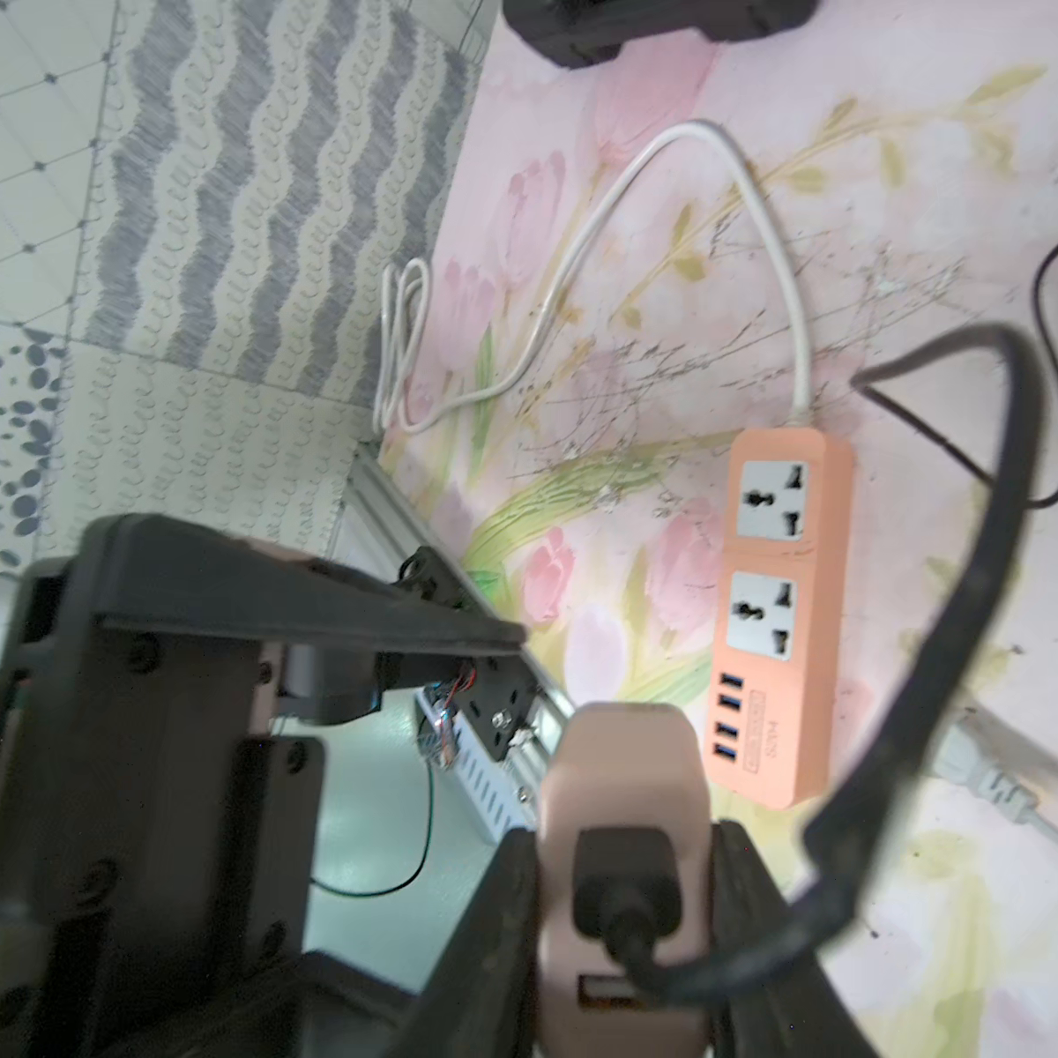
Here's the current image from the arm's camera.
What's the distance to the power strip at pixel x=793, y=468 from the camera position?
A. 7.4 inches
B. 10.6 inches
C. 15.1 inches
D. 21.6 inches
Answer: B.
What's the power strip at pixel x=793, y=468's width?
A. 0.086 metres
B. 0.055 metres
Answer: B.
